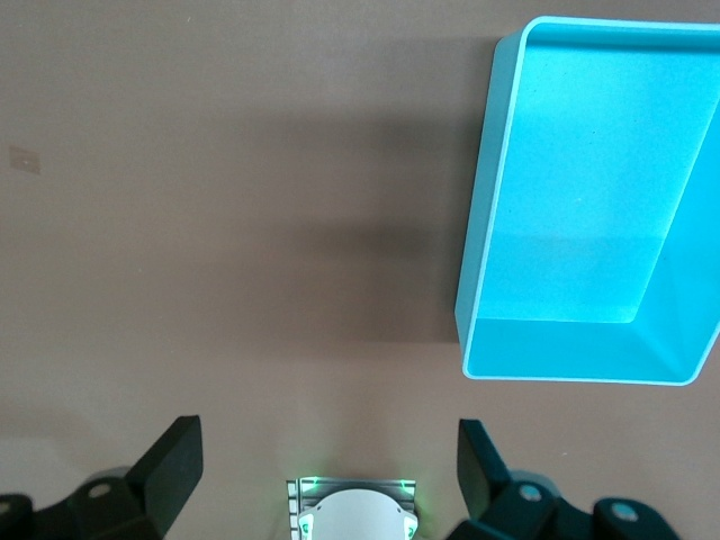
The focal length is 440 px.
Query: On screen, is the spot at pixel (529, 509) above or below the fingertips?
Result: below
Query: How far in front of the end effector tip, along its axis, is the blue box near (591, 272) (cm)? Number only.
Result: 33.7
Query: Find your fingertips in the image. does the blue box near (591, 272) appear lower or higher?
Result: higher
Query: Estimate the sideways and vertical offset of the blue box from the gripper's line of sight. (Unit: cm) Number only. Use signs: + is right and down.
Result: [27.7, -1.9]
